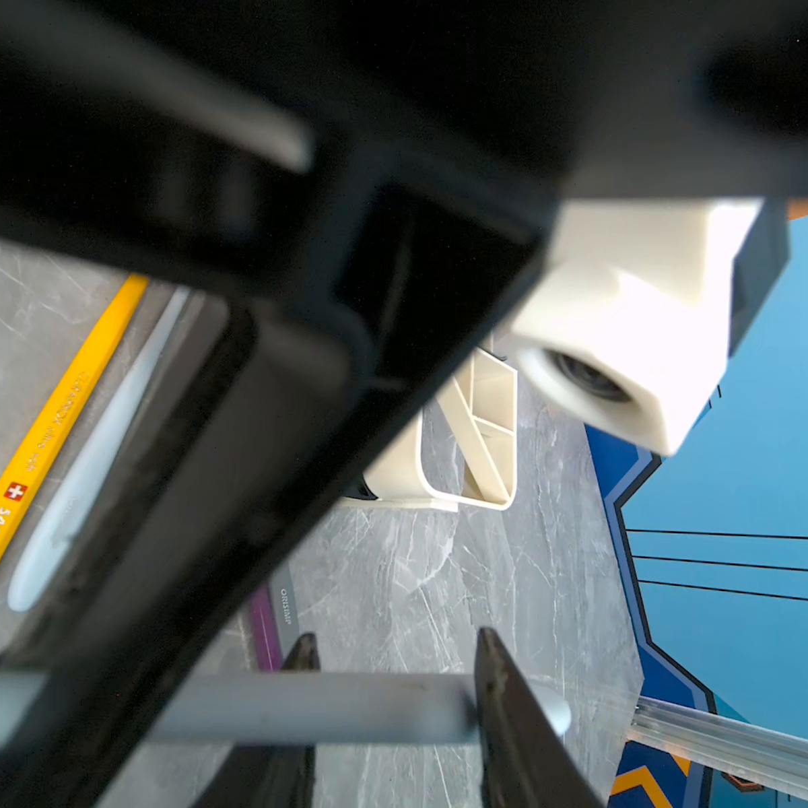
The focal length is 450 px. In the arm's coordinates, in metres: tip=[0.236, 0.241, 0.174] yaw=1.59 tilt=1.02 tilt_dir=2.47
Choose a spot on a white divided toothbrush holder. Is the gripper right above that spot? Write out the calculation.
White divided toothbrush holder: pixel (487, 433)
Where the gripper would land: (401, 652)
Error right in the image ≈ 0.122 m
Error up in the image ≈ 0.066 m
Image right, in the arm's axes = (cos(yaw), sin(yaw)) = (cos(1.59), sin(1.59)) = (-0.019, 1.000)
Image up, in the arm's axes = (-sin(yaw), cos(yaw)) = (-1.000, -0.019)
Move = error right × image right + error up × image up = 0.122 × (-0.019, 1.000) + 0.066 × (-1.000, -0.019) = (-0.068, 0.121) m
Goal = tip + move = (0.236, 0.241) + (-0.068, 0.121) = (0.168, 0.362) m
Length of the move = √((-0.068)² + 0.121²) = 0.139 m
Lined up (within 0.02 m)? 0.139 ≥ 0.02, so no
